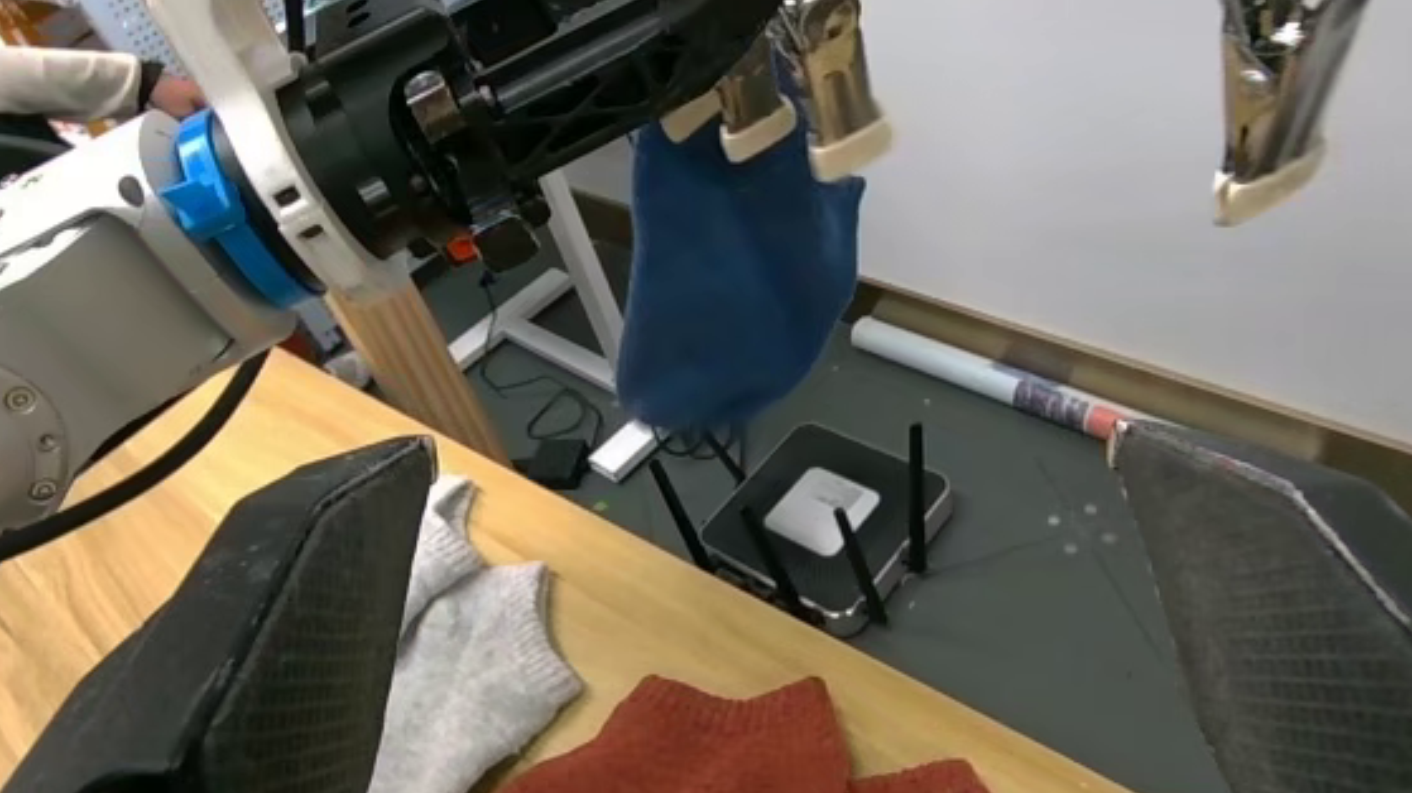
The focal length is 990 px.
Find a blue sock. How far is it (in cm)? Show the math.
Pixel: (743, 284)
Edge pixels: (633, 270), (853, 285)
Span in the image = sqrt((853 - 633)^2 + (285 - 270)^2) = 221 px
Real span: about 7.1 cm
Depth = focal length * real span / span in the image = 990 * 7.1 / 221 = 31.8 cm
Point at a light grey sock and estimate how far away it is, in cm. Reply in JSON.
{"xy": [478, 675], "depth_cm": 36.9}
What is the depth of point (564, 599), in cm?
40.2
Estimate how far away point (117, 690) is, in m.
0.062
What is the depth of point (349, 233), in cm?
21.6
